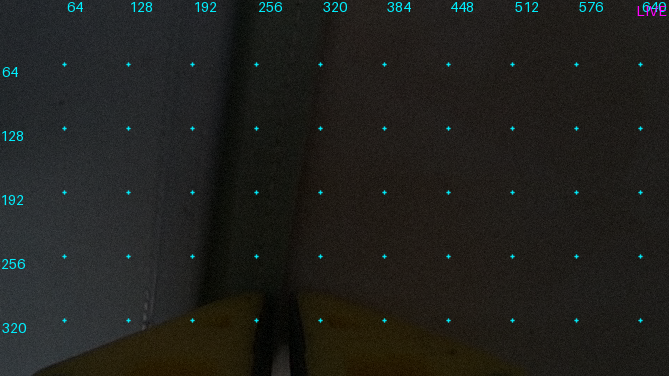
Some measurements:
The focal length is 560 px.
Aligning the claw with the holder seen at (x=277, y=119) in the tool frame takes 0.1 cm left and 3.3 cm up.
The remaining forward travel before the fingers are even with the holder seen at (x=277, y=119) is 0.9 cm.
